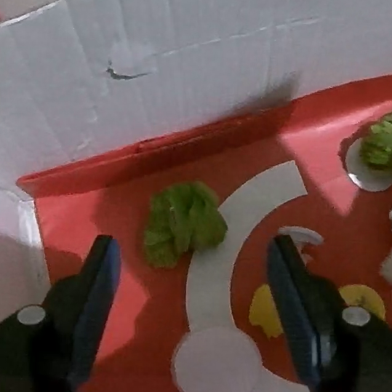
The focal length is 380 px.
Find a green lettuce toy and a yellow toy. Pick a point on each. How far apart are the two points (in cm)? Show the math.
Green lettuce toy: at (183, 224), depth ≈ 16.8 cm
Yellow toy: at (262, 313), depth ≈ 15.3 cm
Offset across the image ≈ 5.1 cm
Depth offset = 16.8 - 15.3 = 1.5 cm
Total distance = √(offset across the image² + depth offset²) = √(5.1² + 1.5²) = 5.3 cm
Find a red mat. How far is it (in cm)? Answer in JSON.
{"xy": [327, 115], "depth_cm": 19.8}
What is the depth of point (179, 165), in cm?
19.4
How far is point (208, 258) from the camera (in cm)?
17.4
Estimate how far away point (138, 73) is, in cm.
14.0
